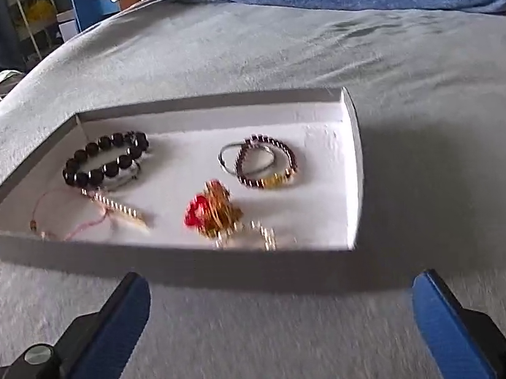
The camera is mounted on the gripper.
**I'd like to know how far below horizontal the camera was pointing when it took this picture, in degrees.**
38

